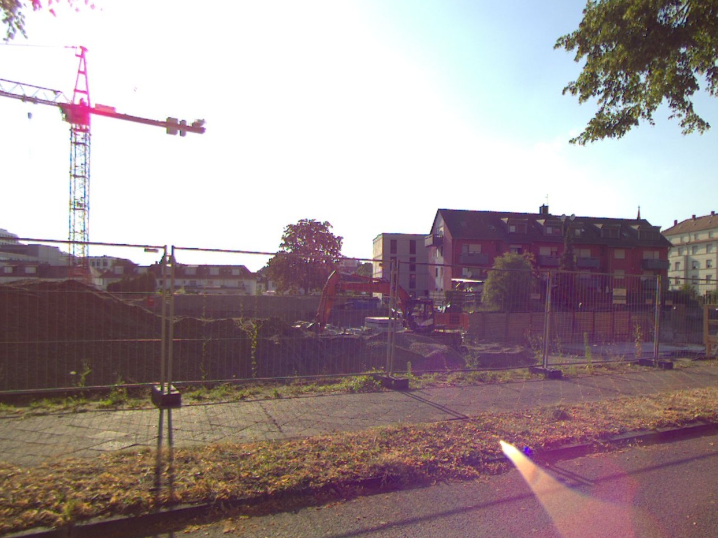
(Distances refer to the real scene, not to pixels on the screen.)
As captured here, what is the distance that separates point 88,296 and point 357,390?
11327mm

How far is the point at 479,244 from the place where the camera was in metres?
74.9

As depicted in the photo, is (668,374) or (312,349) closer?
(668,374)

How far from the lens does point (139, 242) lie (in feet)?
25.0

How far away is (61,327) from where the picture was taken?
15.2 metres

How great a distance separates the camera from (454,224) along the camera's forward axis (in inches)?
2949

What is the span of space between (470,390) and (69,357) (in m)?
10.7

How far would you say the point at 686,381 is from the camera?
9371mm

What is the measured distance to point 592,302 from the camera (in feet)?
203

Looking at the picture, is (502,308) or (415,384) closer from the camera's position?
(415,384)

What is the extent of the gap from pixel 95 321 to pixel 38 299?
1.44 metres

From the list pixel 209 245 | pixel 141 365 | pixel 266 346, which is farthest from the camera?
pixel 266 346

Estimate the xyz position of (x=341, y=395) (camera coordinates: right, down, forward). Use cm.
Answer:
(-23, 168, 785)

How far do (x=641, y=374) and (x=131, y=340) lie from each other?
12.9 meters

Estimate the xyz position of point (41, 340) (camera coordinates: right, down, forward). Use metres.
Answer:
(-7.77, 1.70, 14.59)

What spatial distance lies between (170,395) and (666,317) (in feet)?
233

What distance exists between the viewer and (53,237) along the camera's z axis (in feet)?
23.7

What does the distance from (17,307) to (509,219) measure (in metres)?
67.7

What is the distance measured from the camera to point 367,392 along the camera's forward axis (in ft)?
26.4

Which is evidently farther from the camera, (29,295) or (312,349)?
(312,349)

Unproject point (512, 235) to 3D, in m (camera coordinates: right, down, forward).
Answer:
(20.44, -4.29, 74.36)

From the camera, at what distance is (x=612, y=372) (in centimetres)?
1046

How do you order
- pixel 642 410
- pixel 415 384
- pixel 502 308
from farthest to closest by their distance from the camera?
pixel 502 308 → pixel 415 384 → pixel 642 410
